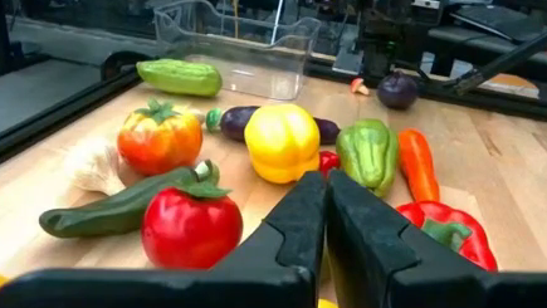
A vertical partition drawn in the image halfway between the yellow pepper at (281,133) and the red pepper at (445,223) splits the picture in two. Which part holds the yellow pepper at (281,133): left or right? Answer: left
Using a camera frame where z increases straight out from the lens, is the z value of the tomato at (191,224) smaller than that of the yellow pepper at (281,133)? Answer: yes
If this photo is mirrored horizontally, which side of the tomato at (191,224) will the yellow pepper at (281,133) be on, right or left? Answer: left
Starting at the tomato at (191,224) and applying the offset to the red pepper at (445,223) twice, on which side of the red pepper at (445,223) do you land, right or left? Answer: right
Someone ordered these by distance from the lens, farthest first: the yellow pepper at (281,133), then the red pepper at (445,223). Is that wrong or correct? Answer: correct
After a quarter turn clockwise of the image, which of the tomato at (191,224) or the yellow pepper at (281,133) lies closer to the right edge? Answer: the yellow pepper
